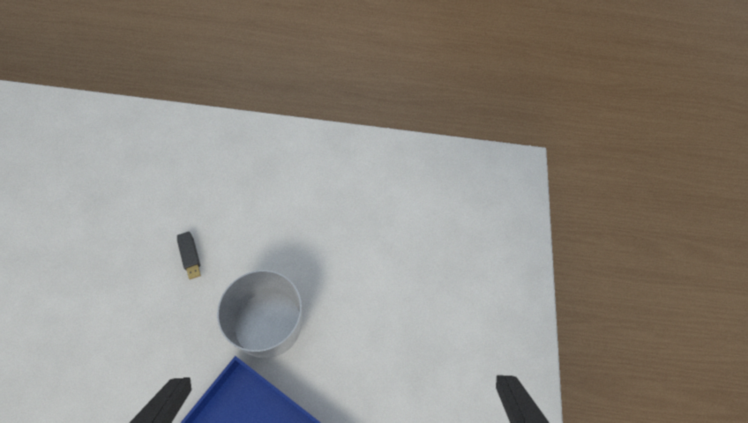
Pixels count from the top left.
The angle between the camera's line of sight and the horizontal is 62 deg.
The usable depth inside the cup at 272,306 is 0.051 m.
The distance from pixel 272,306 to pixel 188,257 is 0.105 m.
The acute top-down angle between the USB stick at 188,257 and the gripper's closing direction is 68 deg.
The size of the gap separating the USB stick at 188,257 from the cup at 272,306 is 0.055 m.
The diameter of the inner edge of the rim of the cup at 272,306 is 0.074 m.
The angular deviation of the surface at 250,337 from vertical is 90 deg.
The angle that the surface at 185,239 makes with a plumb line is 88 deg.
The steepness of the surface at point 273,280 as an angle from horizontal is 86 deg.
